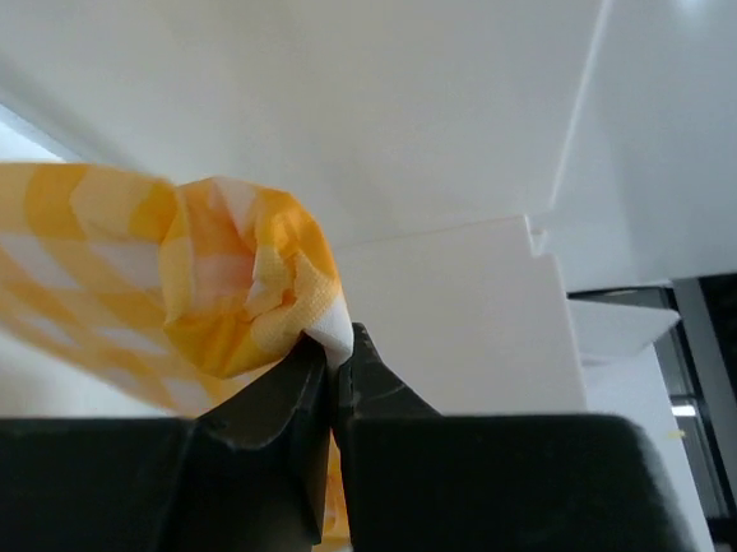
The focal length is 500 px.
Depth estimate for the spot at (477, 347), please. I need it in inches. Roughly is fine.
Approx. 31 inches

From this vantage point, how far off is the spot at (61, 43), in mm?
Approx. 396 millimetres

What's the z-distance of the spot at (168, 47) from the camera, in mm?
Approx. 409 millimetres

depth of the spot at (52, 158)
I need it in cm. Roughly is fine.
Approx. 51 centimetres

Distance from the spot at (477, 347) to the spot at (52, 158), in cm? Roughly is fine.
Approx. 61 centimetres

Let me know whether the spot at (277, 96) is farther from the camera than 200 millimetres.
Yes

